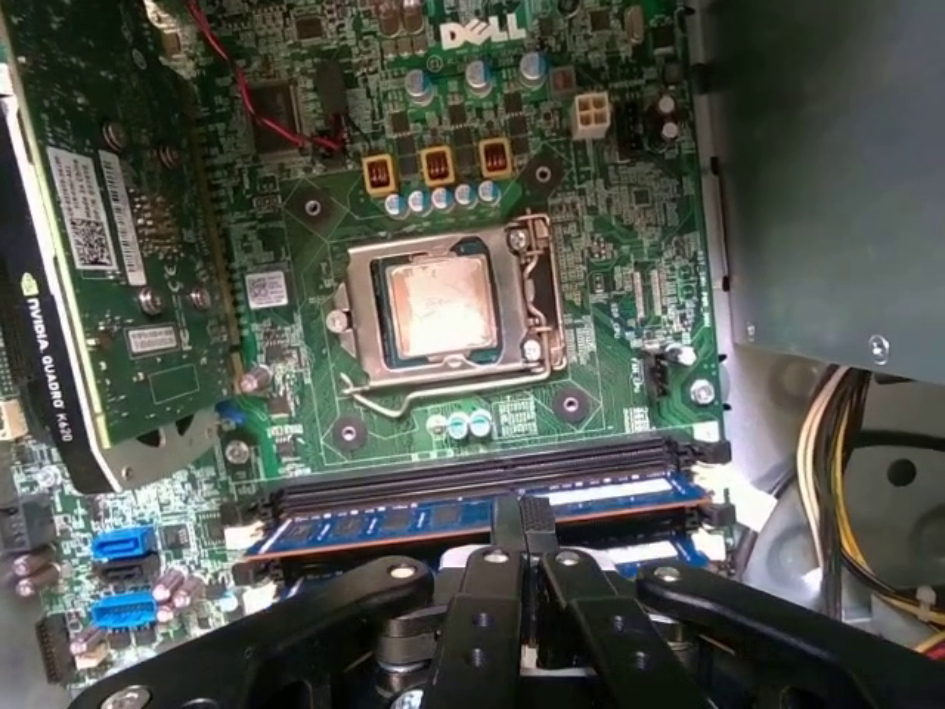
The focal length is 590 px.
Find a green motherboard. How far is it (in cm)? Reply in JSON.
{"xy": [448, 265], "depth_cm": 18.5}
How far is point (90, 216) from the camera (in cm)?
13.0
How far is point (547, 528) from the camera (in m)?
0.147
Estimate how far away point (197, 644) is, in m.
0.087
